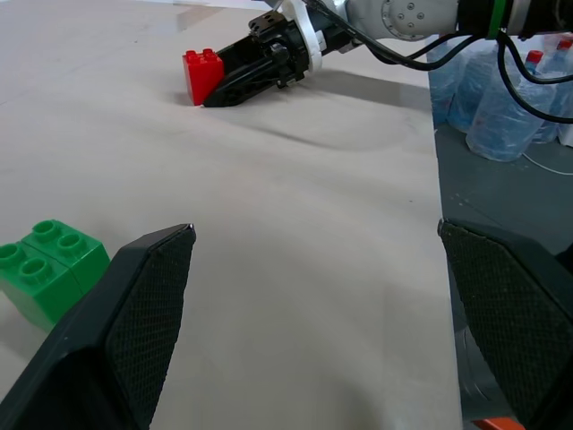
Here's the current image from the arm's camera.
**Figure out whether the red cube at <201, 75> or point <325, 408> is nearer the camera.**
point <325, 408>

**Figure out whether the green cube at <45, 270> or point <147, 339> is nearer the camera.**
point <147, 339>

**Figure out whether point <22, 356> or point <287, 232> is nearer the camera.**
point <22, 356>

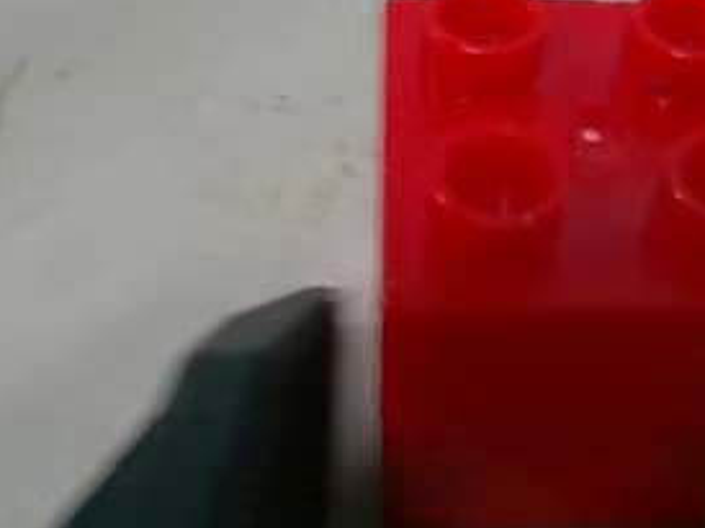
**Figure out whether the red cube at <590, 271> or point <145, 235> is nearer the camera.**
red cube at <590, 271>

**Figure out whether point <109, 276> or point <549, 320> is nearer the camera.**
point <549, 320>

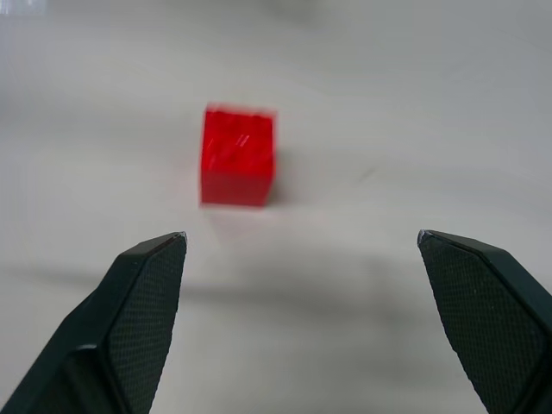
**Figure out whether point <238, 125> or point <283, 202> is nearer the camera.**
point <238, 125>

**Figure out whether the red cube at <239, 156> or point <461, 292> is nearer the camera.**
point <461, 292>

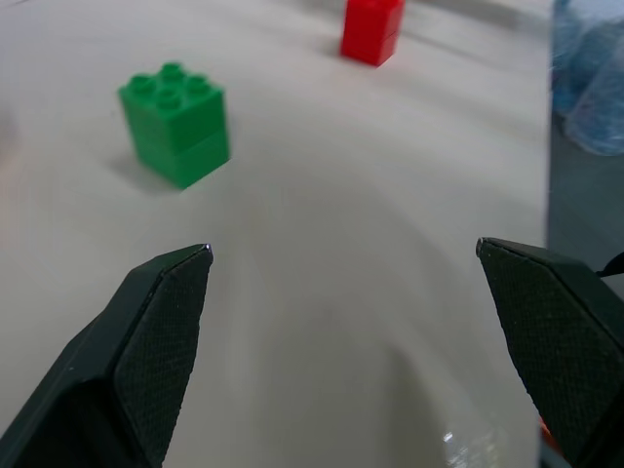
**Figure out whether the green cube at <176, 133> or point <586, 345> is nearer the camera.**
point <586, 345>

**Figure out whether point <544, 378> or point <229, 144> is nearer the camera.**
point <544, 378>

